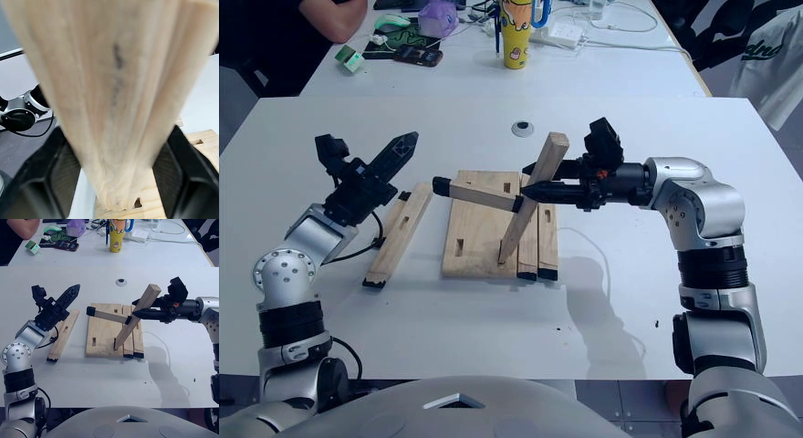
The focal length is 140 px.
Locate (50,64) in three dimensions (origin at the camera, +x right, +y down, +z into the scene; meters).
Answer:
(-0.020, -0.015, 0.048)

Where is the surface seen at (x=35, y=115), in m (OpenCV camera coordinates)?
(-0.208, 0.016, 0.389)

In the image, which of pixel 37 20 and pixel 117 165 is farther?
pixel 117 165

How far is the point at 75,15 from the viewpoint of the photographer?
4.0cm

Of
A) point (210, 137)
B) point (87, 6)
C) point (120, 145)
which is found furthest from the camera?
point (210, 137)

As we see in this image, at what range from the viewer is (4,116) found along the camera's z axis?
358 millimetres

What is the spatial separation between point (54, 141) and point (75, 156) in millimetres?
14

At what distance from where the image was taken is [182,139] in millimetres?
62

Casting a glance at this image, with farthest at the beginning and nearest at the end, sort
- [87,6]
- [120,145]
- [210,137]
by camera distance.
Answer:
[210,137] > [120,145] > [87,6]

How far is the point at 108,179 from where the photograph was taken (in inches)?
3.34

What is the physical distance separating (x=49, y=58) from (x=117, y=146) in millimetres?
44

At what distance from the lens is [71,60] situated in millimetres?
46

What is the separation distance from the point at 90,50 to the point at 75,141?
0.04m

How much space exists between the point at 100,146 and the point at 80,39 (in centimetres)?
4.4

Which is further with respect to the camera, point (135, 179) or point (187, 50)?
point (135, 179)

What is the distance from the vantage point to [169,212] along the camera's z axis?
6.1cm

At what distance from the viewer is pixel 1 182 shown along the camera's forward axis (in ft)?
0.93

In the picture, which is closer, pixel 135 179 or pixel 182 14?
pixel 182 14

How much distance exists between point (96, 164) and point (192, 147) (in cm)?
4.7

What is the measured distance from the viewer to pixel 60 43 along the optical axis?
43 millimetres

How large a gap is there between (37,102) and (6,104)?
7.8 centimetres

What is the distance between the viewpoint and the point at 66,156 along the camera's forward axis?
0.06 m

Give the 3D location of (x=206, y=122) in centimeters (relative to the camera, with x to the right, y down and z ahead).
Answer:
(23.3, 3.0, 33.2)
